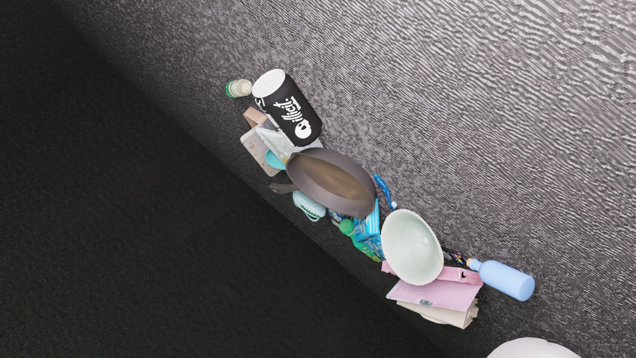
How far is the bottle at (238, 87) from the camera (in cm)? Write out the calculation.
Opposite edges: (225, 90), (252, 86)
Actual size ≈ 6.6 cm
Apparent size = √((252 − 225)² + (90 − 86)²) = 27 px
Focal length ≈ 460 px
Depth = focal length × actual size / apparent size = 460 × 6.6 / 27 = 112.4 cm
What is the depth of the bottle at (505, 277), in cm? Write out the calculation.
Opposite edges: (467, 261), (533, 291)
Actual size ≈ 13.7 cm
Apparent size = √((533 − 467)² + (291 − 261)²) = 72 px
Depth = focal length × actual size / apparent size = 460 × 13.7 / 72 = 87.5 cm
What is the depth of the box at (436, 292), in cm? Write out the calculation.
Opposite edges: (386, 297), (483, 283)
Actual size ≈ 22.7 cm
Apparent size = √((483 − 386)² + (297 − 283)²) = 98 px
Depth = focal length × actual size / apparent size = 460 × 22.7 / 98 = 106.6 cm
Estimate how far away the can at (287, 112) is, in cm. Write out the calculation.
Opposite edges: (261, 75), (315, 140)
Actual size ≈ 16.2 cm
Apparent size = √((315 − 261)² + (140 − 75)²) = 85 px
Depth = focal length × actual size / apparent size = 460 × 16.2 / 85 = 87.7 cm
